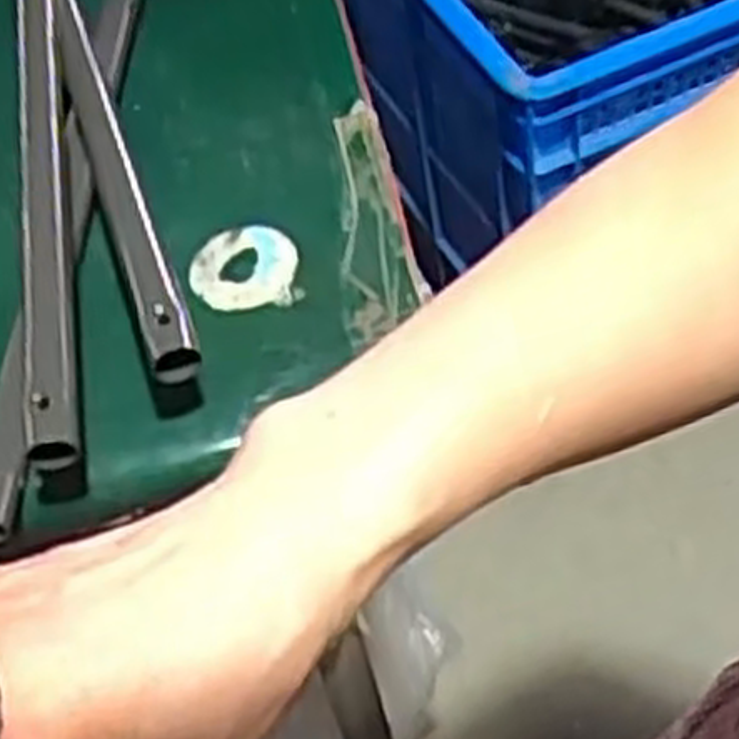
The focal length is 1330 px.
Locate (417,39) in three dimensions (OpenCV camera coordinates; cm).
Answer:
(4.3, -29.8, 118.4)

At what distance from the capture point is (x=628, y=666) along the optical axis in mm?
1347

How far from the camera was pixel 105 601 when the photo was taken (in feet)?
1.06

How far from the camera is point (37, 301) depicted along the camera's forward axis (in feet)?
1.90

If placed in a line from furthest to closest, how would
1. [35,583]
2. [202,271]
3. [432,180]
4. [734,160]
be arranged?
[432,180] > [202,271] > [734,160] > [35,583]

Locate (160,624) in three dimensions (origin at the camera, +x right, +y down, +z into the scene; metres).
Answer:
(-0.047, 0.057, 0.318)

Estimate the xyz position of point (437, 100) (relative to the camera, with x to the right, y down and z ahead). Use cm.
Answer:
(6.2, -24.6, 120.6)

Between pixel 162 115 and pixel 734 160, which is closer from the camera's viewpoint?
pixel 734 160

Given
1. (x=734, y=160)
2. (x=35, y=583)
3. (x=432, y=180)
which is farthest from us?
(x=432, y=180)

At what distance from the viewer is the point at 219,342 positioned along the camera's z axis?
0.56m

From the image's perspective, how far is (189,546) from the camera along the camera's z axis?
0.34 metres

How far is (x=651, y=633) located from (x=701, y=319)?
1.01 meters

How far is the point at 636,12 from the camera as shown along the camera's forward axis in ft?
5.39

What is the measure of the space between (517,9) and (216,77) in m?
1.09

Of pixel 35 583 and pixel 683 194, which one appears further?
pixel 683 194

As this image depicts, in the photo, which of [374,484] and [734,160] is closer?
[374,484]

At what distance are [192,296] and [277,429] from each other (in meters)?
0.23

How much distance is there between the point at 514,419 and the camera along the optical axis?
35.8 cm

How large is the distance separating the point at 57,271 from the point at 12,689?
31.9 centimetres

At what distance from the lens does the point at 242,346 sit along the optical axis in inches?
22.07

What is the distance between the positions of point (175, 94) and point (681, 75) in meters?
0.54

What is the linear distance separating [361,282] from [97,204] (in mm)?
123

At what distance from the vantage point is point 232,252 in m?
0.59
